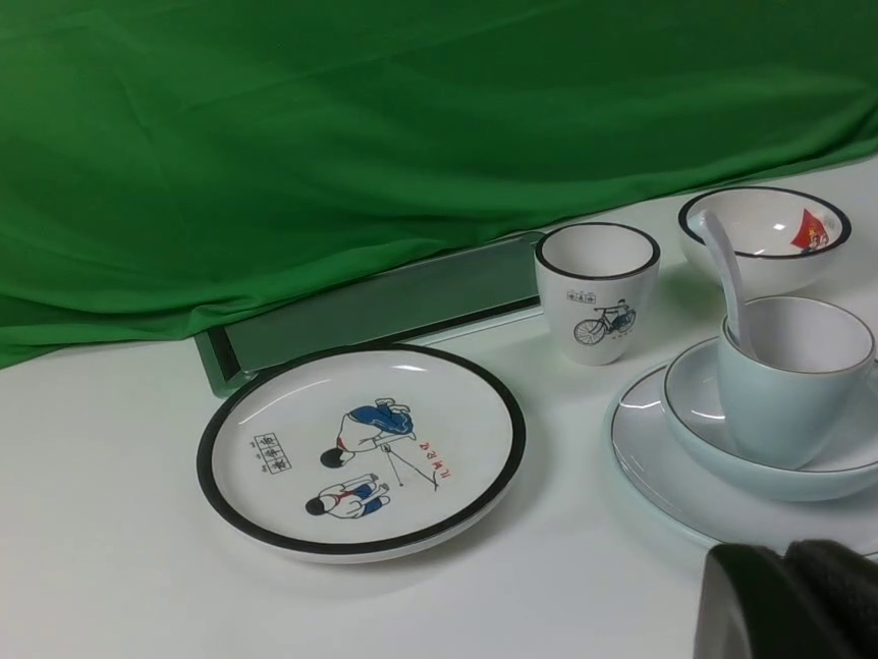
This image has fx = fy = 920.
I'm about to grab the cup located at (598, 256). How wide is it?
about 6.8 cm
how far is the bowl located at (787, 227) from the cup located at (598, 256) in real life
about 16.7 cm
